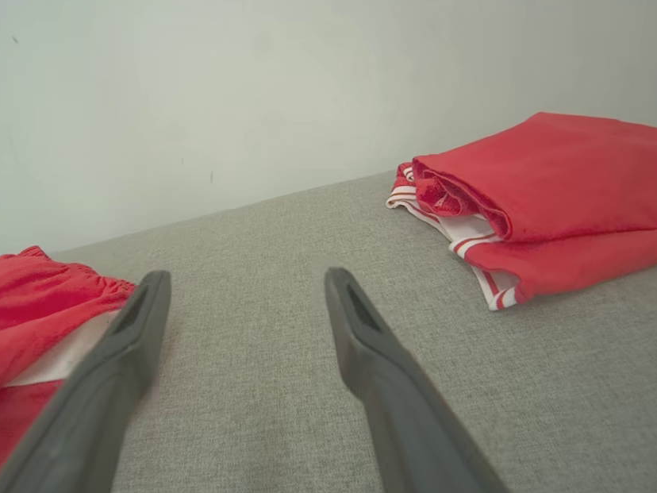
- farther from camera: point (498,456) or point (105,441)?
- point (498,456)
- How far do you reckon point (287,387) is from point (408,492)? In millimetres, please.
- ~147 mm
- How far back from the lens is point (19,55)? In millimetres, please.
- ~463 mm
